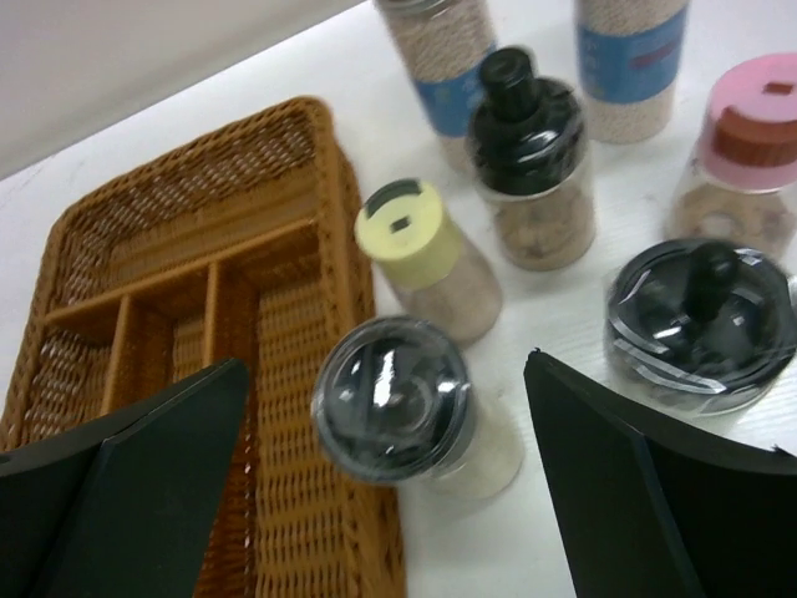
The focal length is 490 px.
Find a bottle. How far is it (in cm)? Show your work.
Position in the image: (527, 142)
Endpoints: (475, 169), (587, 147)
Size in pixels = sqrt((587 - 475)^2 + (169 - 147)^2) = 114 px
Actual size: about 5.5 cm
Distance from the camera = focal length * actual size / size in pixels = 490 * 5.5 / 114 = 23.6 cm
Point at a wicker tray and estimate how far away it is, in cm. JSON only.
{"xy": [258, 295], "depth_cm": 38.6}
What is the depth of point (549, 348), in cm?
29.6
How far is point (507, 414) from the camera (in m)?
0.29
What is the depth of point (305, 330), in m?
0.36
